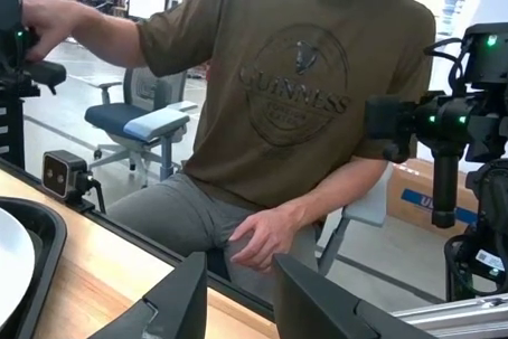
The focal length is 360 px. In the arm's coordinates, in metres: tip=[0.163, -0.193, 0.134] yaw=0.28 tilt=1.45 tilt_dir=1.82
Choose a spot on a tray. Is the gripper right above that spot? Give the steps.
Tray: at (40, 219)
Where the gripper would land: below the image
Error right in the image ~ -0.151 m
Error up in the image ~ 0.225 m
Image right, in the arm's axes = (cos(yaw), sin(yaw)) = (cos(0.28), sin(0.28)) = (0.961, 0.276)
Image up, in the arm's axes = (-sin(yaw), cos(yaw)) = (-0.276, 0.961)
Move = error right * image right + error up * image up = -0.151 * (0.961, 0.276) + 0.225 * (-0.276, 0.961) = (-0.207, 0.175) m
Goal = tip + move = (0.163, -0.193) + (-0.207, 0.175) = (-0.044, -0.018) m
Length of the move = sqrt((-0.207)**2 + 0.175**2) = 0.271 m
Lined up (within 0.02 m)? 0.271 >= 0.02, so no
